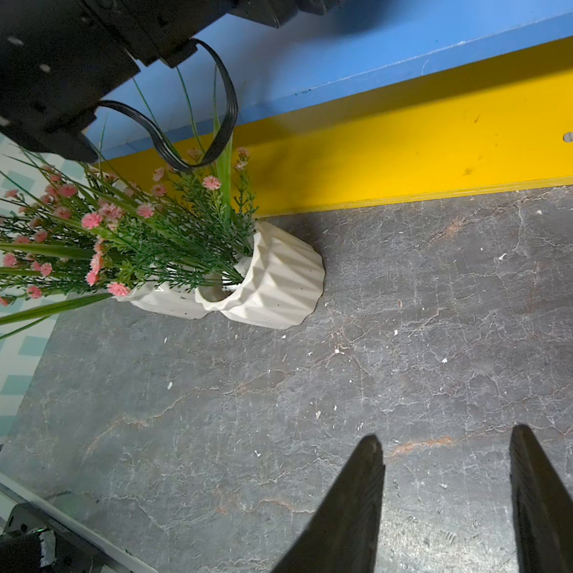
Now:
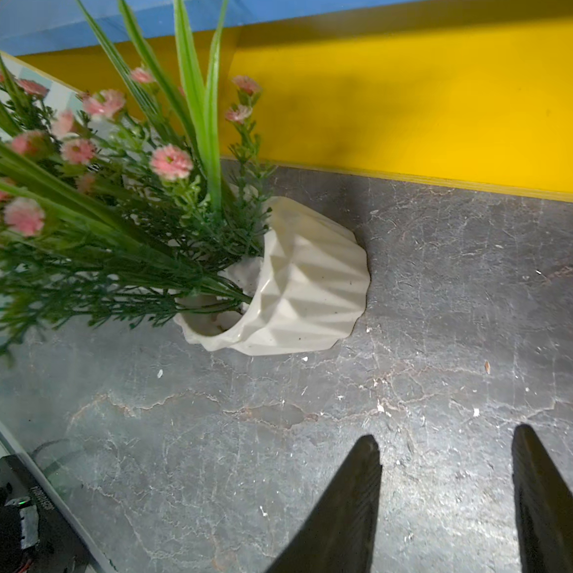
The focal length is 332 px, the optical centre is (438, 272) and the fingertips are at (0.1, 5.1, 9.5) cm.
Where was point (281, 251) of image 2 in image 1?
[264, 243]
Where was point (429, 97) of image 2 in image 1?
[351, 155]
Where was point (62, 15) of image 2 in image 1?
[138, 134]
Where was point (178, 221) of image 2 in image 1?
[206, 226]
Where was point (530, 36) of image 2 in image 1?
[403, 115]
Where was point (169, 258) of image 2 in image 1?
[200, 247]
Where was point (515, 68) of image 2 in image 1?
[397, 133]
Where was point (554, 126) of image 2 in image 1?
[421, 159]
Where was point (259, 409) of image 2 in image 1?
[251, 383]
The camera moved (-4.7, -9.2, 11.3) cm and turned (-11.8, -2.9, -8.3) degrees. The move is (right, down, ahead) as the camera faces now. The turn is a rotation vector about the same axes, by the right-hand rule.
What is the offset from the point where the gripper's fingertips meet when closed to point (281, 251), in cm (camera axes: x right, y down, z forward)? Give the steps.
Match in image 1: (264, 243)
Lens distortion: small
With the camera's turn undone = (264, 243) rotated by (11.8, 2.9, 8.3) degrees = (288, 149)
Parallax in y = 149 − 251 = -102 px
Pixels from centre = 149 − 272 = -123 px
Depth = (focal length × move down − pixels from centre × move ahead) / parallax = (332 × (-9.2) − (-123) × 11.3) / (-102) = (-3054.4 − (-1389.9)) / (-102) = -1664.5 / (-102) = 16.3 cm
Right of the camera = (x − centre x) × depth / focal length = (281 − 438) × 16.3 / 332 = -7.7 cm
Down from the camera = (y − centre y) × depth / focal length = (251 − 272) × 16.3 / 332 = -1.0 cm
Offset = (right, down, depth) − fingertips = (-7.7, -1.0, 16.3) − (0.1, 5.1, 9.5) = (-7.8, -6.1, 6.8) cm
If I closed now, would that point be between the fingertips? no
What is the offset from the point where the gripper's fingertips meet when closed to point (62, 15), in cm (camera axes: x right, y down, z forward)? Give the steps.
Match in image 1: (138, 134)
Lens distortion: small
With the camera's turn undone = (138, 134) rotated by (11.8, 2.9, 8.3) degrees = (161, 7)
Parallax in x = 161 − 62 = 99 px
Pixels from centre = 161 − 438 = -277 px
Depth = (focal length × move right − pixels from centre × move ahead) / parallax = (332 × (-4.7) − (-277) × 11.3) / 99 = (-1560.4 − (-3130.1)) / 99 = 1569.7 / 99 = 15.9 cm
Right of the camera ≈ -18.1 cm
Down from the camera ≈ -11.5 cm
Offset = (right, down, depth) − fingertips = (-18.1, -11.5, 15.9) − (0.1, 5.1, 9.5) = (-18.2, -16.6, 6.4) cm
If I closed now, would that point be between the fingertips? no
